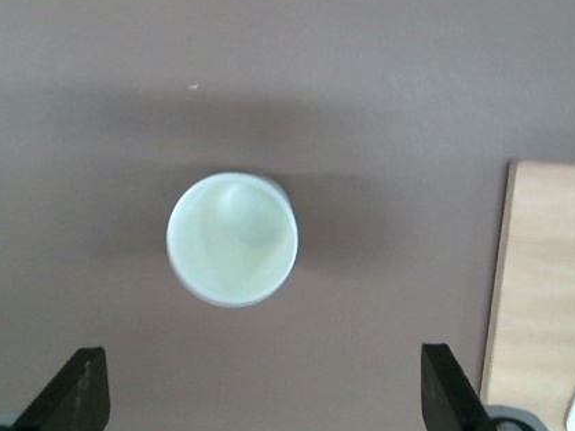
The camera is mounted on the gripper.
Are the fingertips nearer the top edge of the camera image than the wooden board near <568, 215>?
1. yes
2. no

2.

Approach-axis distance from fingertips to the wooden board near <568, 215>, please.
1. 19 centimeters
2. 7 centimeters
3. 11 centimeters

1.

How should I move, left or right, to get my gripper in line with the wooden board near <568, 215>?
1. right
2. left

1.

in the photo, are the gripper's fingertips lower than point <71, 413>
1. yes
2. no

2.

